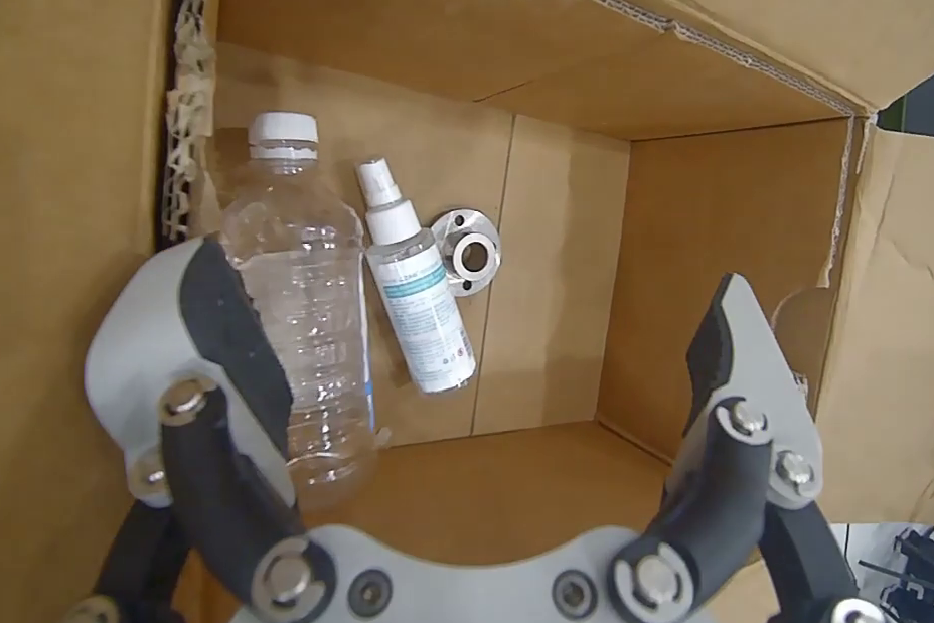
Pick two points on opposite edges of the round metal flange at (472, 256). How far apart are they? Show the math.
True size ≈ 5.1 cm
Edges: (455, 209), (484, 287)
Size in the image = √((484 - 455)² + (287 - 209)²) = 83 px
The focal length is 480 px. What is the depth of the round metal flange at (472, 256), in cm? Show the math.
Depth = focal length · true size / size in the image = 480 · 5.1 / 83 = 29.5 cm
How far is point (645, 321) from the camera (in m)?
0.349
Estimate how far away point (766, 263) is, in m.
0.280
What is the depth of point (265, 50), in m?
0.236
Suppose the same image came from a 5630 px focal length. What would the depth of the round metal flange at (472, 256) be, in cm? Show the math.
Depth = focal length · true size / size in the image = 5630 · 5.1 / 83 = 345.9 cm
